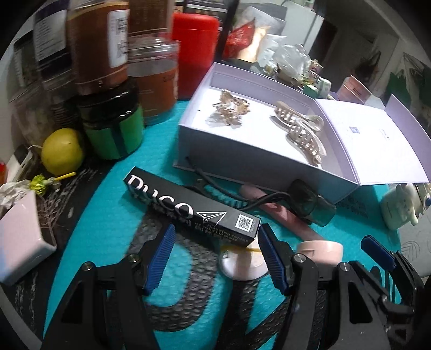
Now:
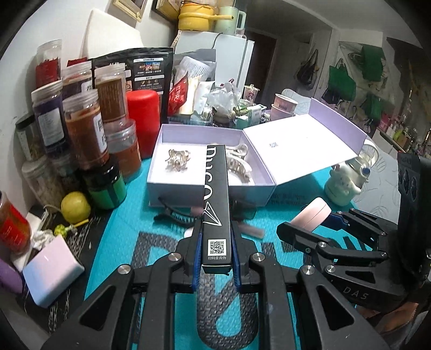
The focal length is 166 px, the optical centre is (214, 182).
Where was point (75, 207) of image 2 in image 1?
[59, 152]
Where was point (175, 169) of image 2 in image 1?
[224, 120]
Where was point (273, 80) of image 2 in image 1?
[328, 67]
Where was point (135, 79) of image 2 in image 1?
[188, 6]
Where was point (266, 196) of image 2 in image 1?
[341, 194]
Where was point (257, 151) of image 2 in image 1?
[335, 132]
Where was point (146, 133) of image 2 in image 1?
[192, 65]
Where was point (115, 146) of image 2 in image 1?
[140, 66]
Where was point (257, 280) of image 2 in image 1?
on the gripper
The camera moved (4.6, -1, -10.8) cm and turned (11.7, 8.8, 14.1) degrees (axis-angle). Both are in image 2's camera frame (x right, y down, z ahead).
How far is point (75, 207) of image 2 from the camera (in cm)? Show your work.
Match in image 1: (59, 152)
Lens distortion: too large to triangulate
Depth by eye ≈ 19.3 cm
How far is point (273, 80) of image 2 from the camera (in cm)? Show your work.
Match in image 1: (328, 67)
Lens distortion: too large to triangulate
Depth by eye ≈ 287.1 cm
